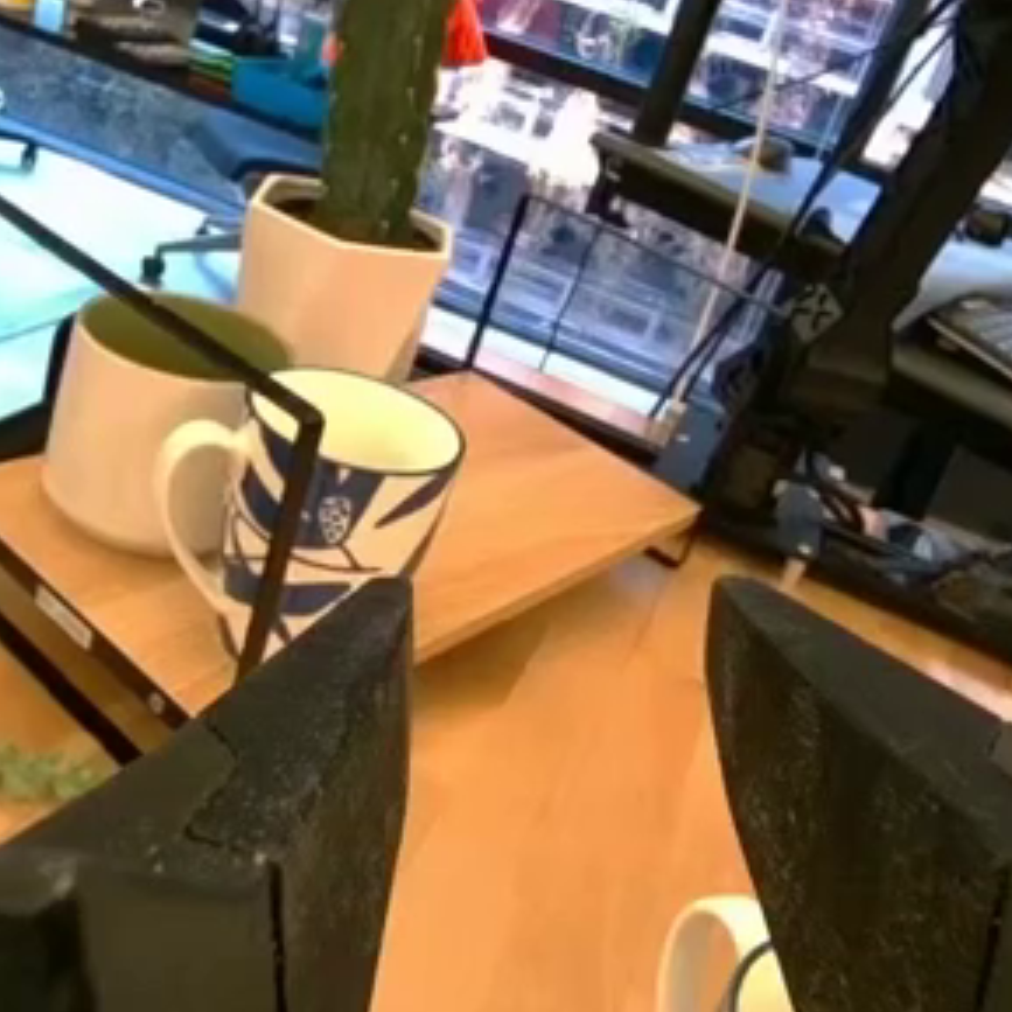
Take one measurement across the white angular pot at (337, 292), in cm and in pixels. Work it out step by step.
Physical size ≈ 12.1 cm
Opposite edges: (242, 253), (426, 310)
Size in pixels = √((426 − 242)² + (310 − 253)²) = 193 px
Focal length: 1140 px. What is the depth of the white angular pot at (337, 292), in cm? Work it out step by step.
Depth = focal length × physical size ÷ size in pixels = 1140 × 12.1 ÷ 193 = 71.5 cm
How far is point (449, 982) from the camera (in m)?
0.40
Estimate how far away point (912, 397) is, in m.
1.18
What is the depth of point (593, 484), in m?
0.71
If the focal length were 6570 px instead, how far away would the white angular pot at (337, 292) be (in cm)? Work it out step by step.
Depth = focal length × physical size ÷ size in pixels = 6570 × 12.1 ÷ 193 = 411.9 cm
